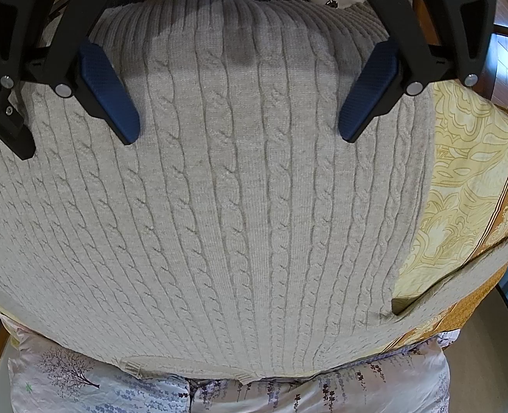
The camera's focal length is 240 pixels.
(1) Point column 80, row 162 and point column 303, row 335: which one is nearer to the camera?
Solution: Point column 80, row 162.
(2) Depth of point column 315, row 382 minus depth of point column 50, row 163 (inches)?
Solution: Approx. 8.1 inches.
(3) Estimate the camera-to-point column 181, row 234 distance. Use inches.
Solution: Approx. 5.4 inches.
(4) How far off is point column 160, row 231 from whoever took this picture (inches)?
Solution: Approx. 5.3 inches.
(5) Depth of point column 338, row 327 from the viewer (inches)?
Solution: Approx. 8.4 inches.
